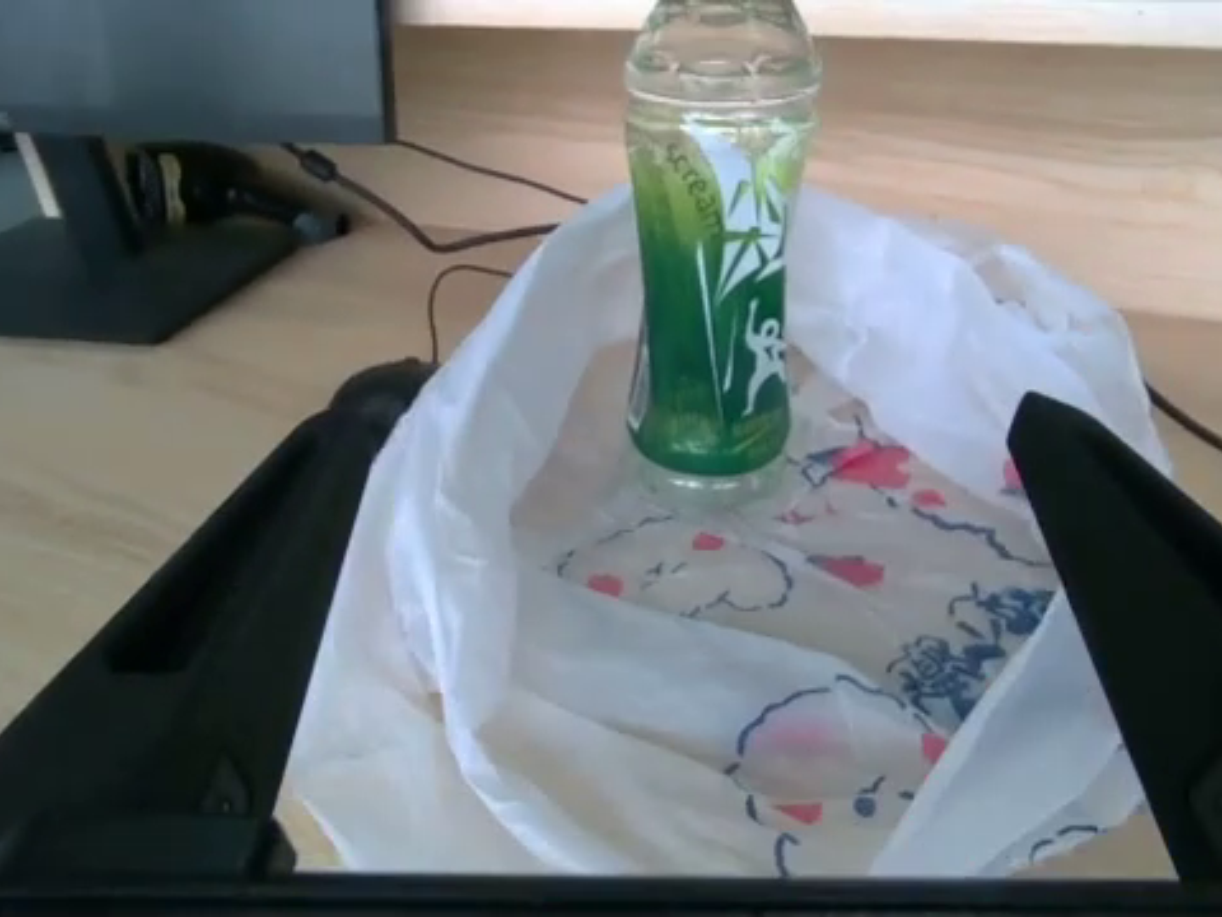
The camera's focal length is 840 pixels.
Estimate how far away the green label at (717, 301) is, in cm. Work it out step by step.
True size ≈ 13.0 cm
Endpoints: (717, 131), (717, 475)
Apparent size = 475 - 131 = 344 px
Depth = focal length × true size / apparent size = 840 × 13.0 / 344 = 31.7 cm
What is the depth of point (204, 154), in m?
0.641
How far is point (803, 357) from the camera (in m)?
0.403
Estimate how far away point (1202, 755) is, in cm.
7.8
